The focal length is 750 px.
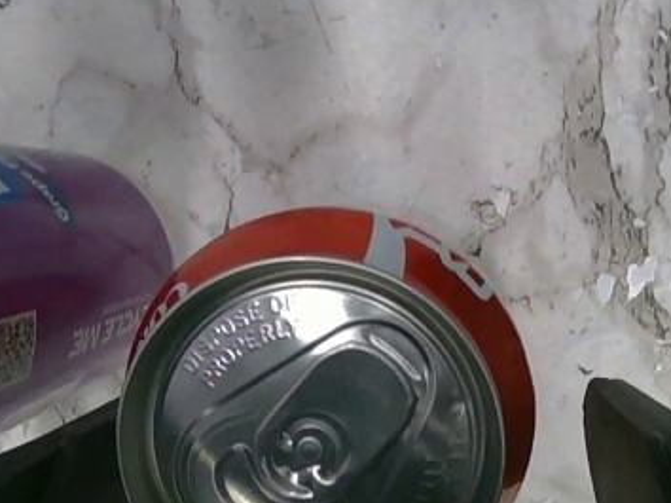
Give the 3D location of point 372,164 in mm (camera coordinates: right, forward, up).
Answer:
(11, 211, 24)

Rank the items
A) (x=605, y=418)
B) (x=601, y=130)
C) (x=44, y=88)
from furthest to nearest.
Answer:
(x=44, y=88) → (x=601, y=130) → (x=605, y=418)

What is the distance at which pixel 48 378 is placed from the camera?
15.4 cm

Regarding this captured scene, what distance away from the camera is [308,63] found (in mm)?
212

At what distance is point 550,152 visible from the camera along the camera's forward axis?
0.204m

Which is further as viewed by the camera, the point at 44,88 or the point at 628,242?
the point at 44,88

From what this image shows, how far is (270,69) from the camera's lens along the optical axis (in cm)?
21.4

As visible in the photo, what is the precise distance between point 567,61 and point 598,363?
8.5cm

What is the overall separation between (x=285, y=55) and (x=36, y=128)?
0.245 feet

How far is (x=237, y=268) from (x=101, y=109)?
13.4cm

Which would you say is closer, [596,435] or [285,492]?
[285,492]

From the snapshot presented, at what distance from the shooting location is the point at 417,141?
0.209 meters

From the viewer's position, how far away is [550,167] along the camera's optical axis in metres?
0.204

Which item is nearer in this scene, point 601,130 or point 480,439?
point 480,439

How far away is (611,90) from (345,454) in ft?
0.470

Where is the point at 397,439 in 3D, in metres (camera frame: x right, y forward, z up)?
(0.009, 0.101, -0.026)

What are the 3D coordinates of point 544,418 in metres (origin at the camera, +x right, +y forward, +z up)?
(0.061, 0.210, -0.049)

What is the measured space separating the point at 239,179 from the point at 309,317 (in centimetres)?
12.0

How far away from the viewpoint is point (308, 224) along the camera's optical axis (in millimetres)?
115

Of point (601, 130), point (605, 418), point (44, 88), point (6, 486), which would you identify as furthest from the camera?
point (44, 88)

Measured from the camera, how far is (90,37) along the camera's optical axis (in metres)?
0.220

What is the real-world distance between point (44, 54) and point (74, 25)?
0.012m

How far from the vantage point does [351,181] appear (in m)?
0.213
